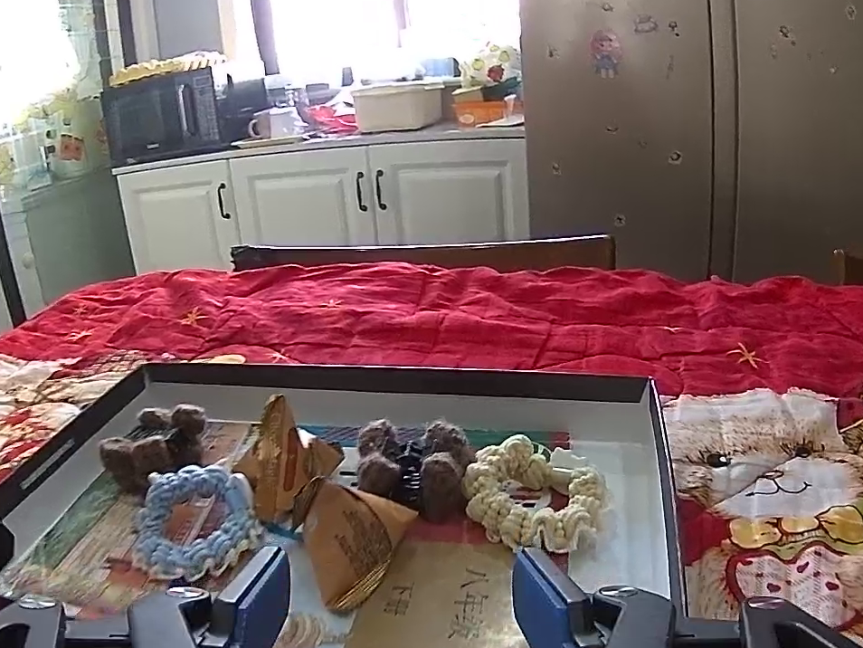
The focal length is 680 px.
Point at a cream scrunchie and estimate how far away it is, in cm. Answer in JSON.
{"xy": [516, 462], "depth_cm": 31.0}
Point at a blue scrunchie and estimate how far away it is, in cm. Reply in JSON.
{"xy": [159, 556], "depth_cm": 28.2}
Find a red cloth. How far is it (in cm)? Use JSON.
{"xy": [712, 335], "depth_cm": 46.2}
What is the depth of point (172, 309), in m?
0.627
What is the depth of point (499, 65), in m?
1.752
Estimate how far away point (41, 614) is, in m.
0.078
